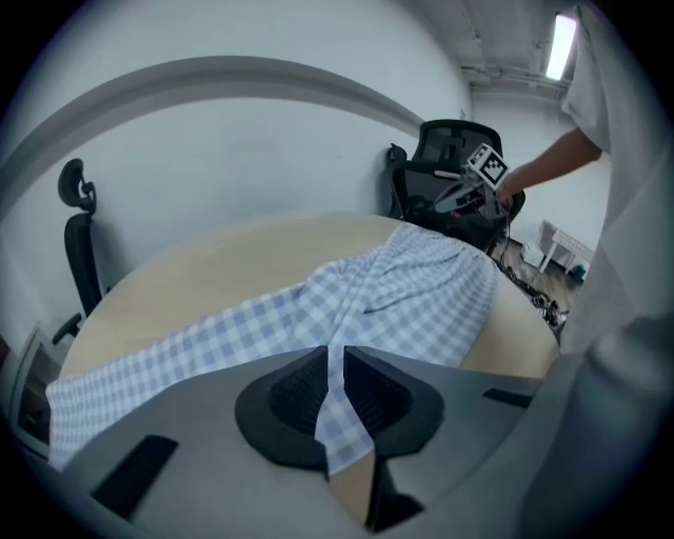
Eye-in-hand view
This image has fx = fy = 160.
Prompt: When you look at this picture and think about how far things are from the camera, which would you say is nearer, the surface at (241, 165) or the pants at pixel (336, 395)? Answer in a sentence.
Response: The pants at pixel (336, 395) are in front.

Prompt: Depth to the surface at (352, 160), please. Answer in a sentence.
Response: It's about 1052 mm away.

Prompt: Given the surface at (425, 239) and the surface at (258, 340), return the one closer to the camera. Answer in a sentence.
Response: The nearer one is the surface at (258, 340).

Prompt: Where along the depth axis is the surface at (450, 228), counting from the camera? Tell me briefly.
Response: 583 mm or so.

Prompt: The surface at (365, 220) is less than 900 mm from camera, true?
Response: yep

